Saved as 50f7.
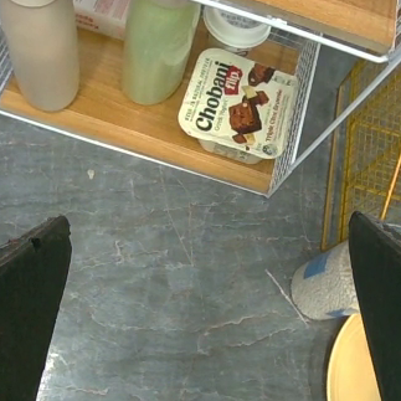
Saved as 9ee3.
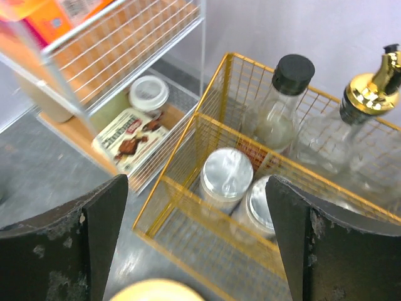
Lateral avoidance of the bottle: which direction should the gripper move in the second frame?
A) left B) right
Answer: A
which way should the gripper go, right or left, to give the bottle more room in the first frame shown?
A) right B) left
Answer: A
